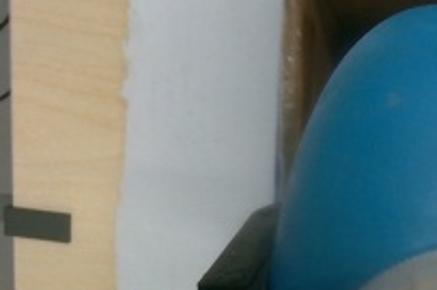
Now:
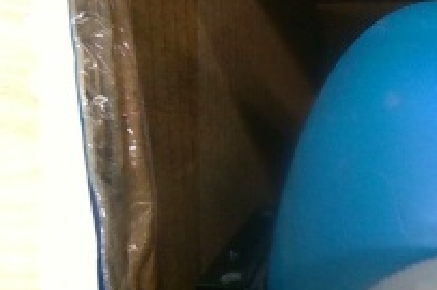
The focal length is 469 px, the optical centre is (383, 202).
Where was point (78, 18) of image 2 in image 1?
[283, 77]
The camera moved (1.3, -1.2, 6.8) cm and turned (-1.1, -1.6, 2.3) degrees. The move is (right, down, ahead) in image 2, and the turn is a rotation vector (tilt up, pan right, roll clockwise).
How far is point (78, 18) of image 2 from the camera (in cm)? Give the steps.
In image 1: (283, 77)
Lens distortion: small
Without the rotation = (283, 77) rotated by (1.1, 1.6, -2.3) degrees = (291, 72)
Shift in x = 291 - 78 = 213 px
Pixels from centre = 291 - 383 = -92 px
Depth = (focal length * move right - pixels from centre * move ahead) / shift = (469 * 1.3 - (-92) * 6.8) / 213 = (609.7 - (-625.6)) / 213 = 1235.3 / 213 = 5.8 cm
